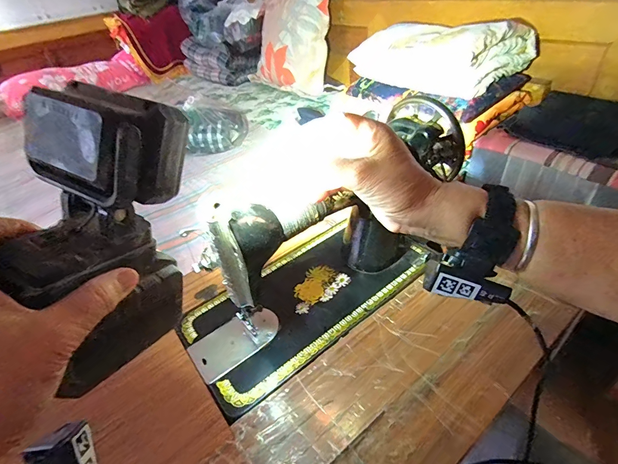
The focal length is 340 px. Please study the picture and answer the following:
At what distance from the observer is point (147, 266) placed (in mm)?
261

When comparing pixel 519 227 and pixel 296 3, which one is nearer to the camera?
pixel 519 227

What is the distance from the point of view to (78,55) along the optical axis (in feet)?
6.719

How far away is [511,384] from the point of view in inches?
14.51

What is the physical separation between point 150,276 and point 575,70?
1.198 metres

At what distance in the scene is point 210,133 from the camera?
3.693ft

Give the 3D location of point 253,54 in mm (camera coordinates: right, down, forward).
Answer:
(-277, -894, 1735)

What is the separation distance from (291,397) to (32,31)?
8.359ft

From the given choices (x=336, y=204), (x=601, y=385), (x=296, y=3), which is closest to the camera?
(x=336, y=204)

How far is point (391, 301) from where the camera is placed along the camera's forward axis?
476 mm

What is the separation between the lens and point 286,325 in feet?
1.513

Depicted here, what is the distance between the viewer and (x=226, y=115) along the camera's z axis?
3.871 ft

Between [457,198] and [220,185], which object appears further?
[220,185]

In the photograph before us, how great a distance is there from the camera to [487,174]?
903 mm

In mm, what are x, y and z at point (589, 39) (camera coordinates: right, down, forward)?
(717, -490, 879)

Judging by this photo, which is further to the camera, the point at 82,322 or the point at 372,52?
the point at 372,52

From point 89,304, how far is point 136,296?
0.050 metres

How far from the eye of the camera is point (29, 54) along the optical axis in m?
1.936

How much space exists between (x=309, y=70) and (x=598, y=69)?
1.020m

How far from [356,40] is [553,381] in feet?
4.590

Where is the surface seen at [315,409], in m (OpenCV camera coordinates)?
(0.007, 0.191, 0.372)

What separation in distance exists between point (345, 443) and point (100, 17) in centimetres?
260.9

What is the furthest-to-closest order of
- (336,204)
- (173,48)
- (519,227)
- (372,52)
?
1. (173,48)
2. (372,52)
3. (336,204)
4. (519,227)
